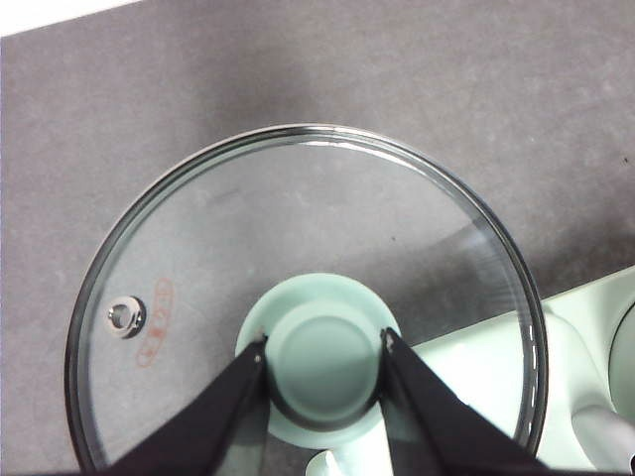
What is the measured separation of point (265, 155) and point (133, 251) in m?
0.057

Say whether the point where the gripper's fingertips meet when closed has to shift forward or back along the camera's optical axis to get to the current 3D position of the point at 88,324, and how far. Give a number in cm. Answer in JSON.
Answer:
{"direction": "forward", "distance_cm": 1.9}

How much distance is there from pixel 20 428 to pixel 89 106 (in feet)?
0.866

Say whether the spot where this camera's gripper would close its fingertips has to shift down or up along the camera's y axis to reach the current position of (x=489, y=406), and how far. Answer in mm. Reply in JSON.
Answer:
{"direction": "down", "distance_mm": 61}

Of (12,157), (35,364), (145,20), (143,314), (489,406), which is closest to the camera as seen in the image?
(143,314)

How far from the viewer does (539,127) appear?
40.7cm

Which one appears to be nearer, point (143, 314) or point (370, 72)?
point (143, 314)

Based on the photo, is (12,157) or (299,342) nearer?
(299,342)

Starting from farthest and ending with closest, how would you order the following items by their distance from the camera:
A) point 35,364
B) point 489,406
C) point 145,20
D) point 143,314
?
point 145,20
point 35,364
point 489,406
point 143,314

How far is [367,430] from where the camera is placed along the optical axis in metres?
0.109

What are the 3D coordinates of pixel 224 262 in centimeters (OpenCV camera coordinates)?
(-8.0, 1.9, 35.8)

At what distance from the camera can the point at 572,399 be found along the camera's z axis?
0.862ft

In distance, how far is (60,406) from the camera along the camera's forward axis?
33.7cm

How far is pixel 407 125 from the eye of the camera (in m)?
0.403

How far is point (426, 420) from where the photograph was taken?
0.079 metres

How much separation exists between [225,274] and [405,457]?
0.280 meters

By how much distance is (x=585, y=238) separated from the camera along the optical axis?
384 millimetres

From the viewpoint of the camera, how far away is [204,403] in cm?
8.5

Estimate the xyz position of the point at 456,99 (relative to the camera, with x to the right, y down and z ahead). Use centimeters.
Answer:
(12.0, -12.6, 41.1)

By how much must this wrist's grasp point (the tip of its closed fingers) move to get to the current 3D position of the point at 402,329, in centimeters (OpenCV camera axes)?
(6.1, 4.3, 23.6)

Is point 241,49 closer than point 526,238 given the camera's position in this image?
No

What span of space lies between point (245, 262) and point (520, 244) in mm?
230

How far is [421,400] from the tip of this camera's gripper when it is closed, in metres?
0.042

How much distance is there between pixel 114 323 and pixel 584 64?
1.503 ft

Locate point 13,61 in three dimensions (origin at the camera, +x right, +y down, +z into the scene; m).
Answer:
(-0.278, -0.158, 0.402)

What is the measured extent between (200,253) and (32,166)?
166 mm

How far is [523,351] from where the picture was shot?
0.156 meters
